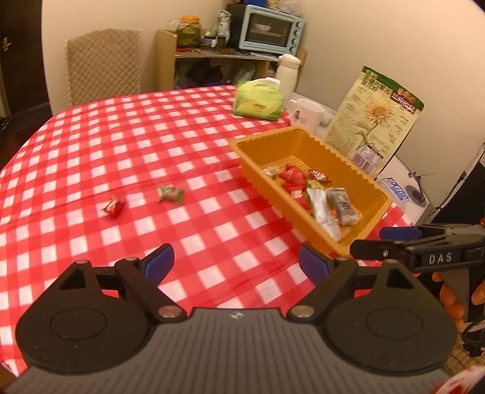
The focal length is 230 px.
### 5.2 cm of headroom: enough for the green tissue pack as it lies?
No.

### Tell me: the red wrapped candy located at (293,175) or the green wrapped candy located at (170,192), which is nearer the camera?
That would be the green wrapped candy.

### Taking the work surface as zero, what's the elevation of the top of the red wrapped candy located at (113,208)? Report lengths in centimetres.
It reaches 2 cm.

